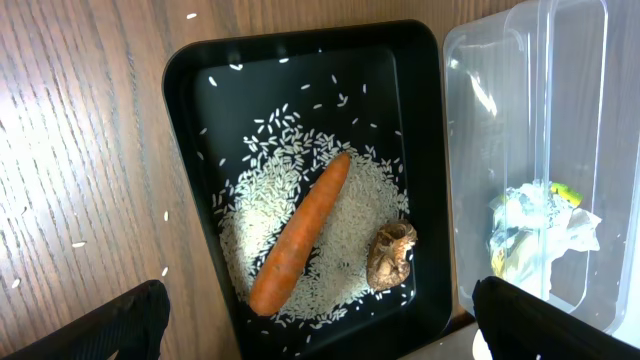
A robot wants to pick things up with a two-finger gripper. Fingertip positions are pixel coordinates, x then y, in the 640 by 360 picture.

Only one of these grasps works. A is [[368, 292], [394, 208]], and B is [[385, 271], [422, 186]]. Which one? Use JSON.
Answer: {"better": "A", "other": "finger_hits_object"}

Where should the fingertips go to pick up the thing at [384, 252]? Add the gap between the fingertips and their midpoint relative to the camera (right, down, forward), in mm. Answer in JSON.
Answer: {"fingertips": [[368, 293], [405, 208]], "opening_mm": 84, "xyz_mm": [57, 64, 291]}

